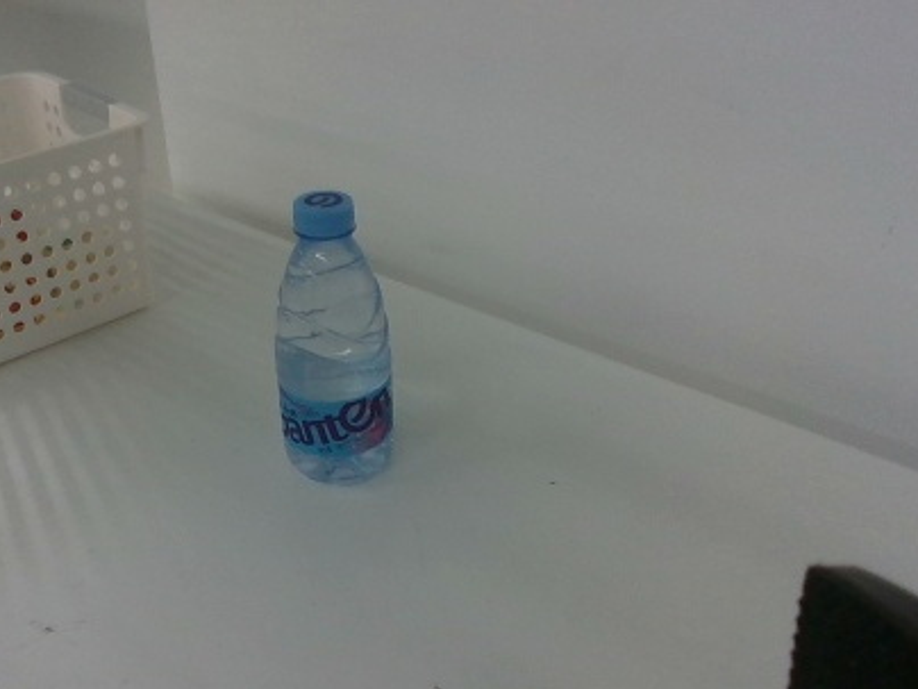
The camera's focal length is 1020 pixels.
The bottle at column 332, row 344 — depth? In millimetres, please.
544 millimetres
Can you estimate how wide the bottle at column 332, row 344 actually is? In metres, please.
0.060 metres
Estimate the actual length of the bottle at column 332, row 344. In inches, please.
6.4 inches
